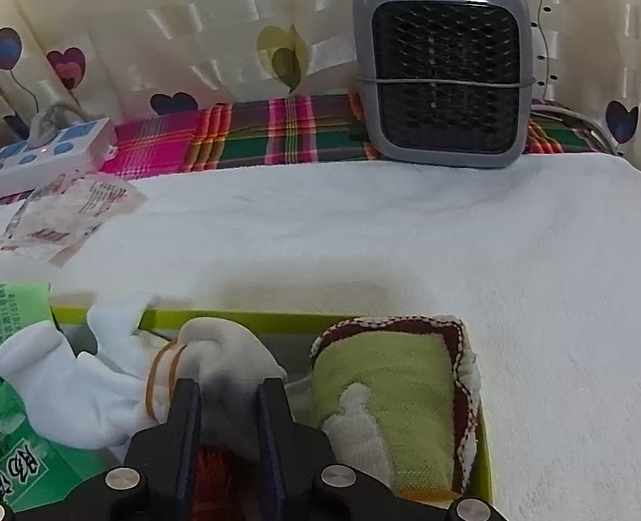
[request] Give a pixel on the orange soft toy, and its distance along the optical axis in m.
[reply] not found
[request] Please report the distance between the lens and point <44, 196>.
[reply] 0.263 m
[request] Point to the olive-green roll, then give the depth in m.
[reply] <392, 402>, 0.104 m
[request] How far is the heater from me, looking through this camera?
[reply] 0.250 m
[request] How far off is point <50, 217> from whoever took this picture?
[reply] 0.247 m
[request] Give a pixel on the plaid cloth, and its distance along the optical axis in m.
[reply] <263, 133>, 0.363 m
